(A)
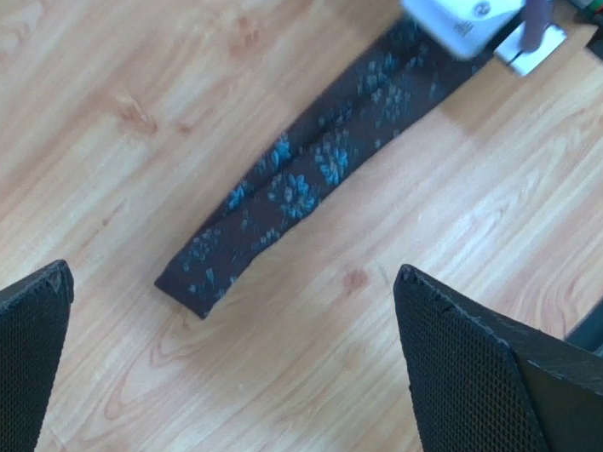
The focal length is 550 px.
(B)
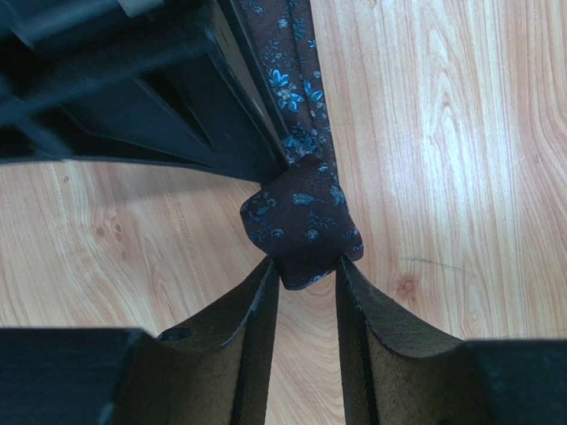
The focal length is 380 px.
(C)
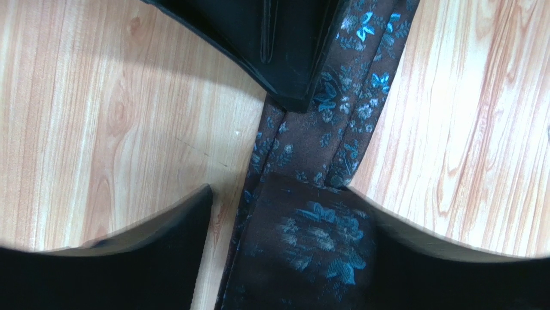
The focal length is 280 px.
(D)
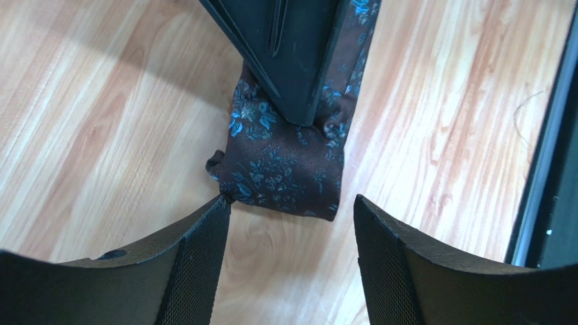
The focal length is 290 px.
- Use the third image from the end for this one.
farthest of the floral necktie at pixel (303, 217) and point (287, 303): point (287, 303)
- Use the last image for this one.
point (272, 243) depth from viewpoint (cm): 17
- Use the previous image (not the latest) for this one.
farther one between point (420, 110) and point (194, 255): point (420, 110)
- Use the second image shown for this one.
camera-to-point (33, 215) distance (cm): 23
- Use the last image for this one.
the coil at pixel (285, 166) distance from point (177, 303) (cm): 7
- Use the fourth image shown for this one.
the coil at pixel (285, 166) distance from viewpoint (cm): 13
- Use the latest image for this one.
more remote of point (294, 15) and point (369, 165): point (369, 165)
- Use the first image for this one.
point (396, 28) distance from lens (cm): 35
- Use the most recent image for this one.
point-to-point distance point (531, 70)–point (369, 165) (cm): 15
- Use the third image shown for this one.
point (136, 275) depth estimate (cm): 6
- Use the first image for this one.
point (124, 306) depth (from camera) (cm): 33
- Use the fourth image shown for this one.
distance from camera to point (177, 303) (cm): 8
